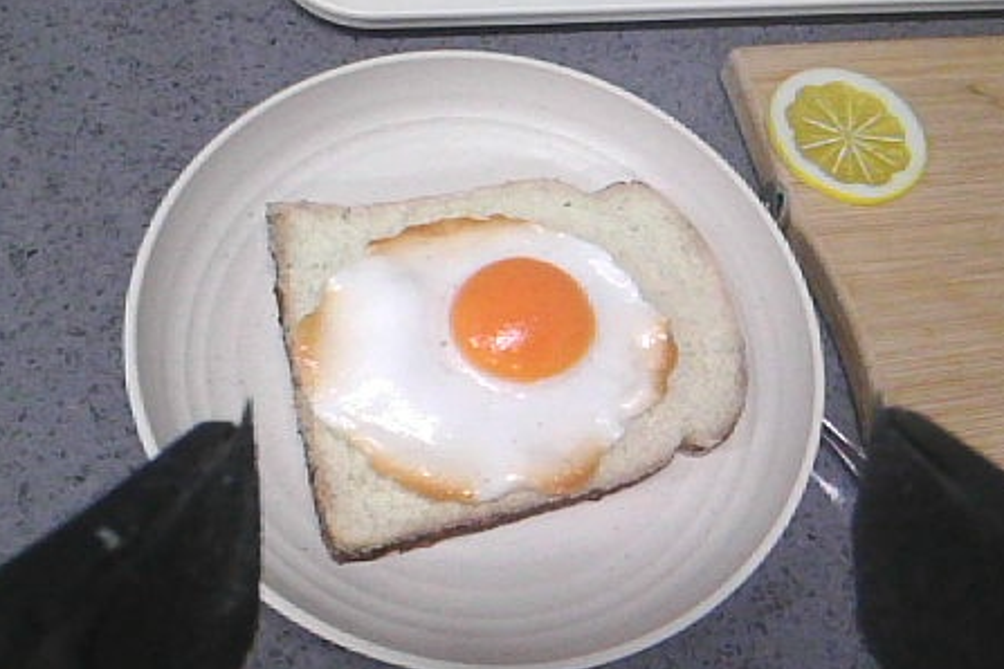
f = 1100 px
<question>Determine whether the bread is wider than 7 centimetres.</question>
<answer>Yes</answer>
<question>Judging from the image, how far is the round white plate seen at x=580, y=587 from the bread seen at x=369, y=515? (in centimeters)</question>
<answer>6.0 centimetres</answer>
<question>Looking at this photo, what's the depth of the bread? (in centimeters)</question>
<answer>28.4 centimetres</answer>
